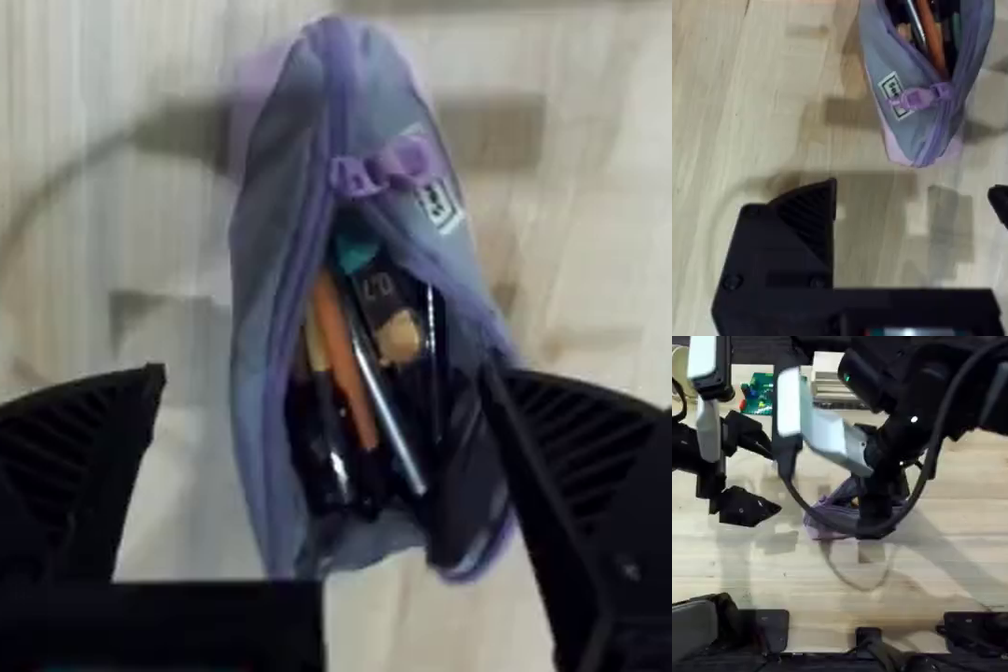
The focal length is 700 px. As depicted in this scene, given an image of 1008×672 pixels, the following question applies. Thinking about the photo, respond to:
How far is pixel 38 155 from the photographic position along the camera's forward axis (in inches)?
11.38

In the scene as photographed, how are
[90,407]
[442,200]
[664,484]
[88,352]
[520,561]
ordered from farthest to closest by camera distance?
[520,561] → [88,352] → [442,200] → [90,407] → [664,484]

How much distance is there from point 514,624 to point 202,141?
0.295 metres

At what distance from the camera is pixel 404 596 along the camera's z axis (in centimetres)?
37.1

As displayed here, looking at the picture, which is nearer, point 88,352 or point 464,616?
point 88,352

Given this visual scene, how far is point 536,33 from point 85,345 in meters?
0.237

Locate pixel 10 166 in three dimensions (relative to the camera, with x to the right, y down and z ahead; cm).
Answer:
(-13.8, -7.2, 29.0)

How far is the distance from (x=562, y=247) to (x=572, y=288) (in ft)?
0.067

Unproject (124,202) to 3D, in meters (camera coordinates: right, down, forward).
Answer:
(-0.091, -0.058, 0.297)

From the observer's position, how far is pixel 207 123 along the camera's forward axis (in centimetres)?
28.7

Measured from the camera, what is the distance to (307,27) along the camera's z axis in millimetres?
276

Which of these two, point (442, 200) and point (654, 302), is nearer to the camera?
point (442, 200)

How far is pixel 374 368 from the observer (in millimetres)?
264

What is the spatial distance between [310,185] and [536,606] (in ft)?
0.889

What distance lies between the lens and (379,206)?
227mm

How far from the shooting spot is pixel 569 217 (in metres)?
0.306

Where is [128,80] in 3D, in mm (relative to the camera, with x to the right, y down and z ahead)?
(-85, -104, 280)

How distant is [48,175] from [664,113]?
0.260m

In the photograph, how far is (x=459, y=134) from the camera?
292mm

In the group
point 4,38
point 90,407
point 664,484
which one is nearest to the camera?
point 664,484

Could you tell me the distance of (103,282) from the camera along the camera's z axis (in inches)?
12.16

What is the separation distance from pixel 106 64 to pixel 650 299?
0.844 feet
